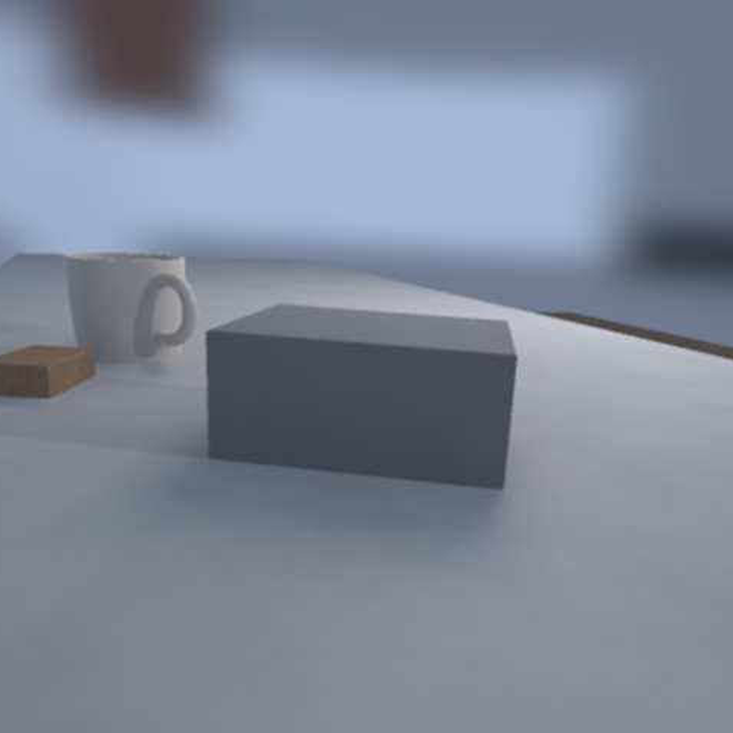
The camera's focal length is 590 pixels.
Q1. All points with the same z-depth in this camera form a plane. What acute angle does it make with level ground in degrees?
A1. 76 deg.

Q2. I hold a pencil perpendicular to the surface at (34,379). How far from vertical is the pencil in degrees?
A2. 90 deg.

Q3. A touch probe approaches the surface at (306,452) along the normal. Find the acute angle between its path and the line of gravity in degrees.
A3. 90 deg.

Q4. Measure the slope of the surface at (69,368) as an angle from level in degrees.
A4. 89 deg.

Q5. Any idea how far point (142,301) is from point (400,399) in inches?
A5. 9.8 inches.

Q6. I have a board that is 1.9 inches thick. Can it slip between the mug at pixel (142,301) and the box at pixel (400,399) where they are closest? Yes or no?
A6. Yes.

